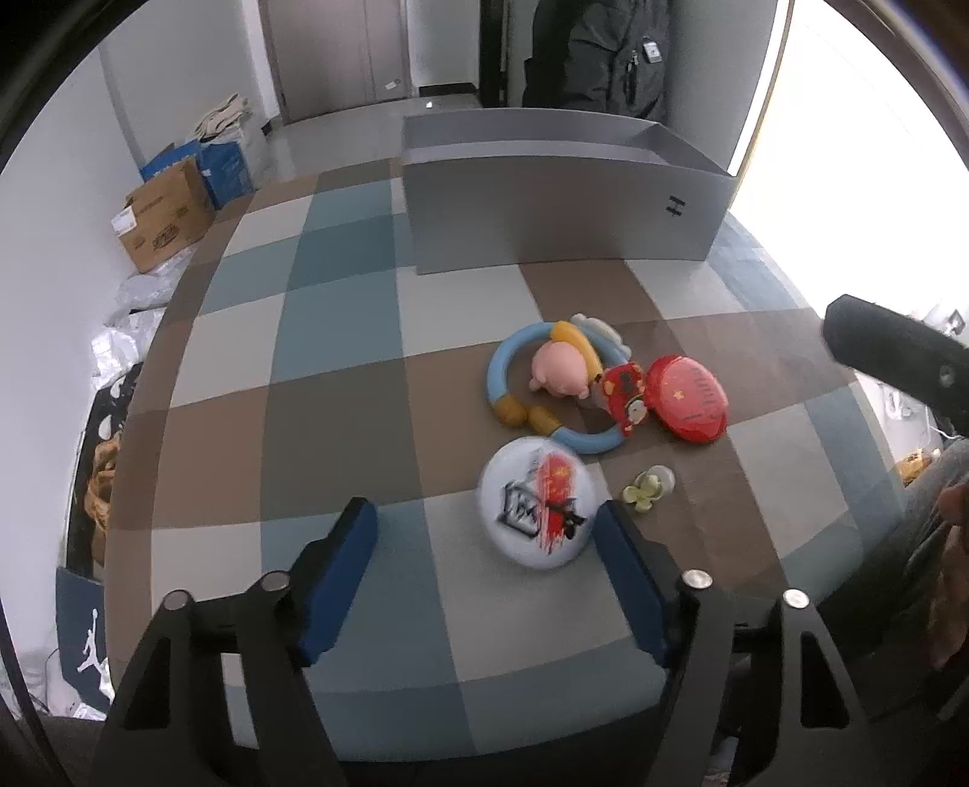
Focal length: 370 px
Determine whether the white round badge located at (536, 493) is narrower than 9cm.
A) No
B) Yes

B

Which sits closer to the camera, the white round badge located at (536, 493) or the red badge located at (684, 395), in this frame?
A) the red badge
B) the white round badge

B

